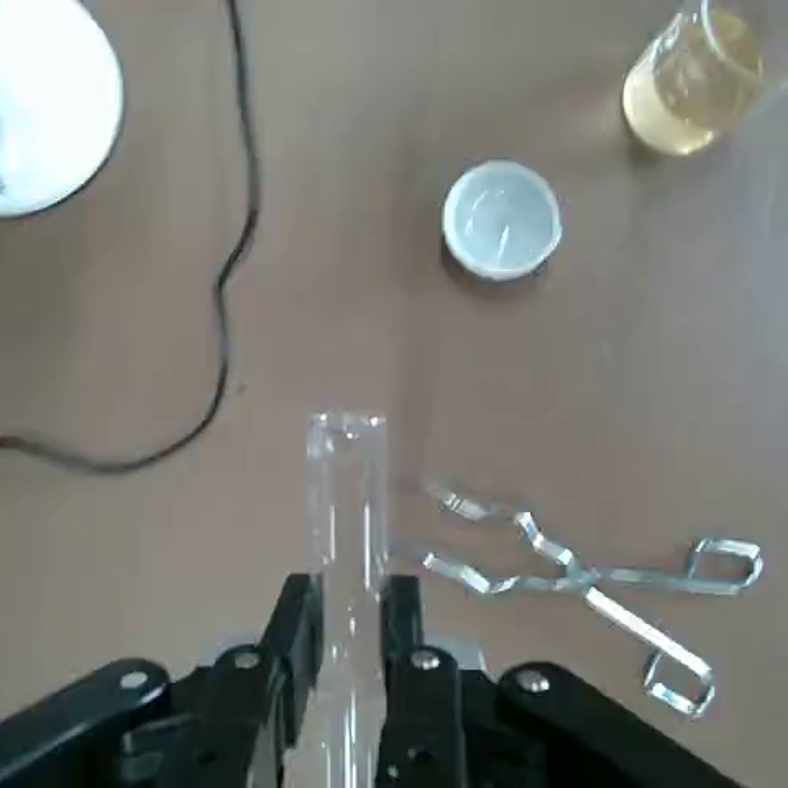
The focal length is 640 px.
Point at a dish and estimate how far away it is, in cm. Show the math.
Pixel: (503, 219)
Opposite edges: (458, 178), (543, 263)
Size in the image = sqrt((543 - 458)**2 + (263 - 178)**2) = 120 px
Actual size ~ 6.9 cm
Distance from the camera = focal length * actual size / size in the image = 640 * 6.9 / 120 = 36.8 cm
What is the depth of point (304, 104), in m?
0.381
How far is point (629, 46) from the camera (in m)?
0.396
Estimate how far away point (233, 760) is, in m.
0.079
